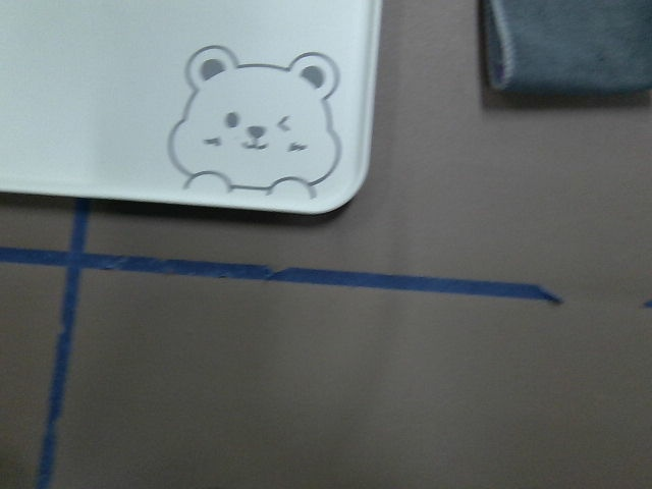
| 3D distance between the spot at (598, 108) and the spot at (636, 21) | 0.059 meters |
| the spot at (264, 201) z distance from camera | 0.310 meters |
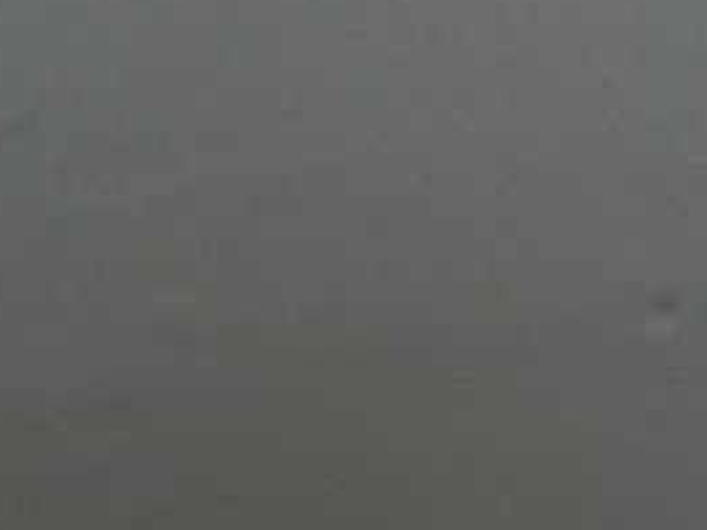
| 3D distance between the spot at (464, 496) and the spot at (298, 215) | 0.043 meters |
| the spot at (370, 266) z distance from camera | 0.164 meters |
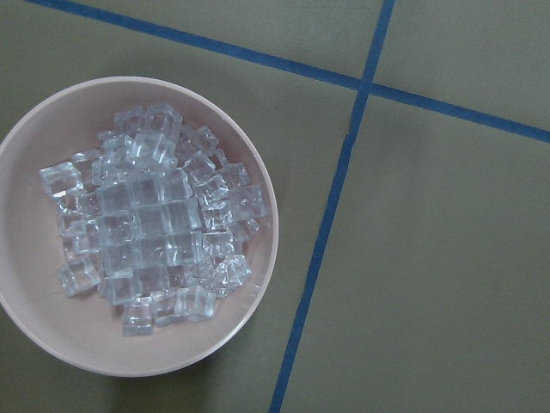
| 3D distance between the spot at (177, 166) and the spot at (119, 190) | 0.047 meters |
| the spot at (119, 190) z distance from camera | 0.298 meters |
